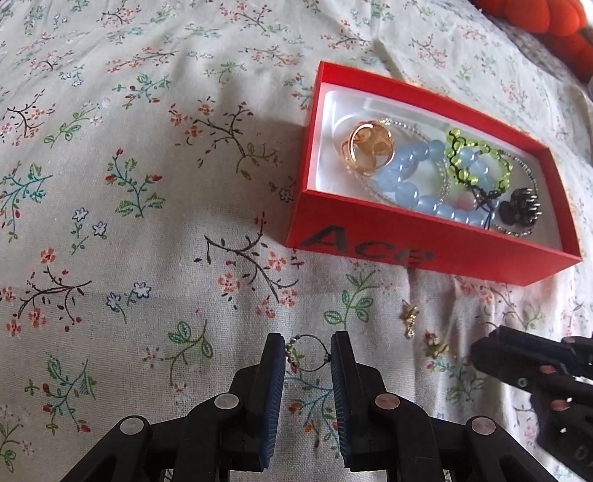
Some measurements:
The camera is separated from the small gold charm seen at x=410, y=317 by 165 millimeters.
The camera is separated from the floral cloth seen at x=100, y=225 by 145 millimeters.
The camera is separated from the surface at x=289, y=303 by 153 millimeters.
